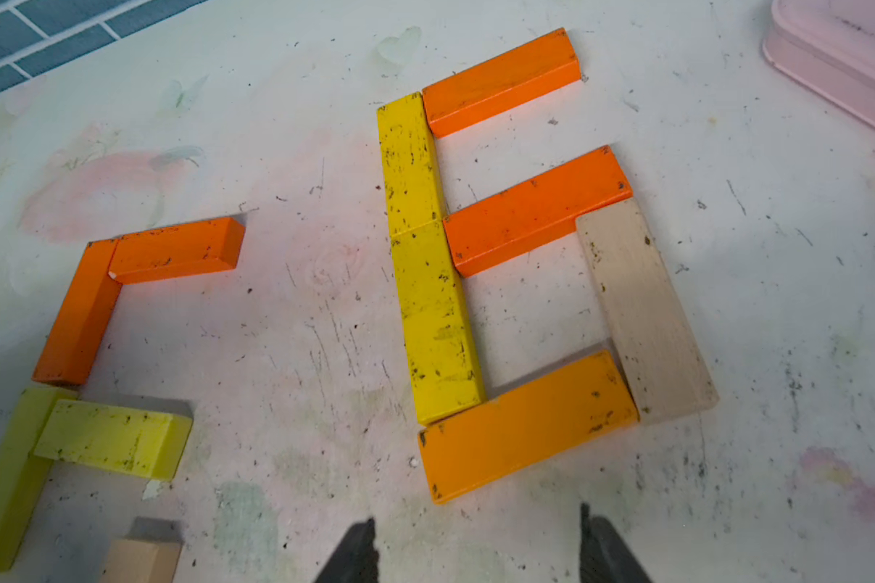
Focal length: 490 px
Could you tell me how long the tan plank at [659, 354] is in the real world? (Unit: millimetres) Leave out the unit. 88
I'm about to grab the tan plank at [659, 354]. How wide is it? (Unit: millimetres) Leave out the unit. 29
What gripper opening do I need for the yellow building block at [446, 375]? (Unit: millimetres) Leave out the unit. 32
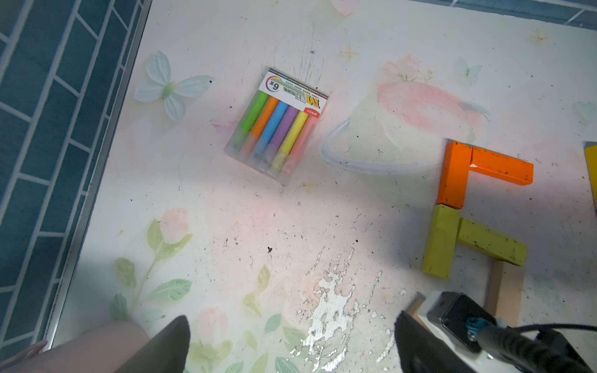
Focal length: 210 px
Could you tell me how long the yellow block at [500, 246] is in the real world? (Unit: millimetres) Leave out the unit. 95
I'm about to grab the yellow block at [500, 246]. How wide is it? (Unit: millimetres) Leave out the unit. 32
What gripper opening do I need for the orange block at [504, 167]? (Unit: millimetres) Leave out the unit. 35
